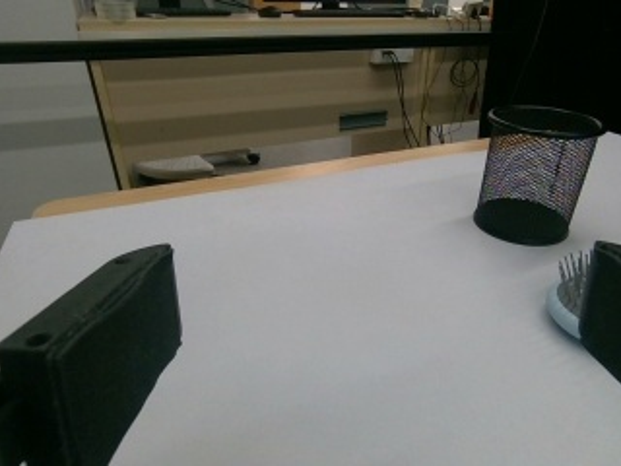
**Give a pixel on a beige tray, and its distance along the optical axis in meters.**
There isn't a beige tray in this view.

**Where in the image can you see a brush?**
565,299

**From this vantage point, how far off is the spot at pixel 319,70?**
Approximately 1.50 m

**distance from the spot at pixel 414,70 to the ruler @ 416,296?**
There isn't a ruler in this view.

